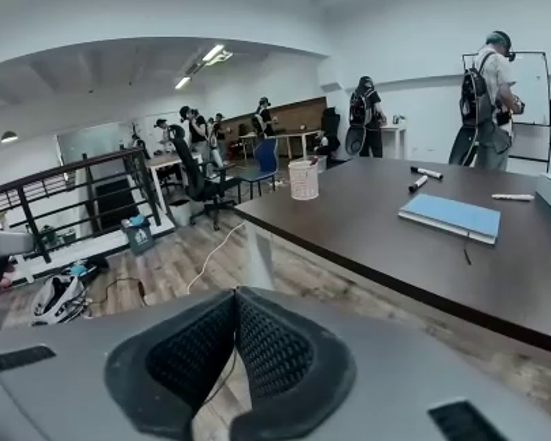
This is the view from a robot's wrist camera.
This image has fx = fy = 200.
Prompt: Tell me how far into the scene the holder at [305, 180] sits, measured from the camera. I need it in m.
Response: about 0.583 m

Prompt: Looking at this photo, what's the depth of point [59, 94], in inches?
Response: about 116.6 in

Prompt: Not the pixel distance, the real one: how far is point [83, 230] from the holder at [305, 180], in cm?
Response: about 276.5 cm

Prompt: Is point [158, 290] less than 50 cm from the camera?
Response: no

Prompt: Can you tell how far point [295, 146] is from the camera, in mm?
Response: about 4873 mm

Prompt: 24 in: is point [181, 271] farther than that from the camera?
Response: yes

